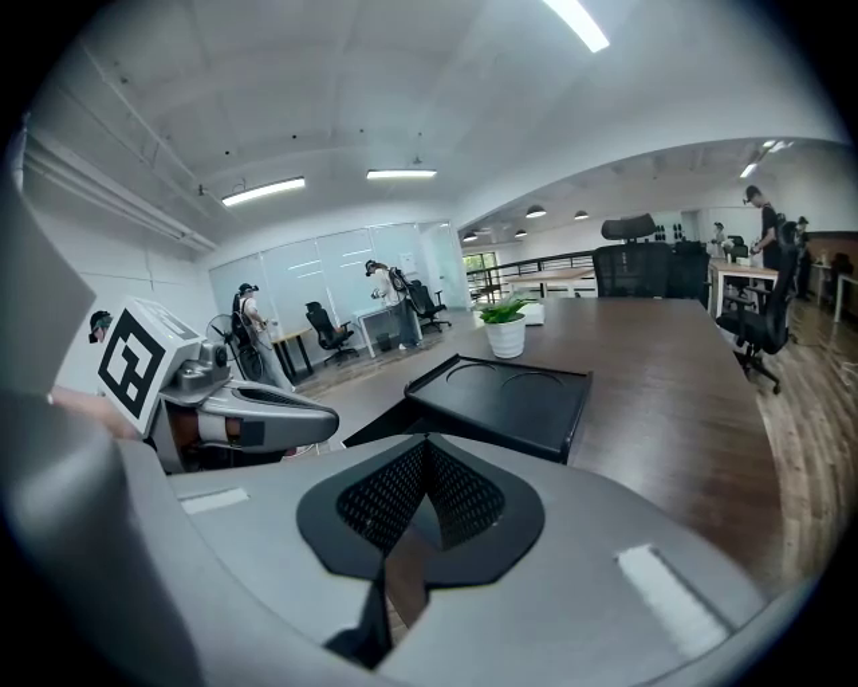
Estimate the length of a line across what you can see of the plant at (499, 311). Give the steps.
Real size ≈ 8.9 cm
Edge pixels: (481, 311), (518, 311)
Size in pixels = 518 − 481 = 37 px
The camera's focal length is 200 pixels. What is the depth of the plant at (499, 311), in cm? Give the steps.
Depth = focal length × real size ÷ size in pixels = 200 × 8.9 ÷ 37 = 48.1 cm
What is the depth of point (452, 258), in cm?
453.7
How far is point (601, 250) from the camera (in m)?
1.015
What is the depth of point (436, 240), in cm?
444.7
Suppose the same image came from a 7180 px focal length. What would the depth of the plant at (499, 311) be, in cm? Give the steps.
Depth = focal length × real size ÷ size in pixels = 7180 × 8.9 ÷ 37 = 1727.1 cm
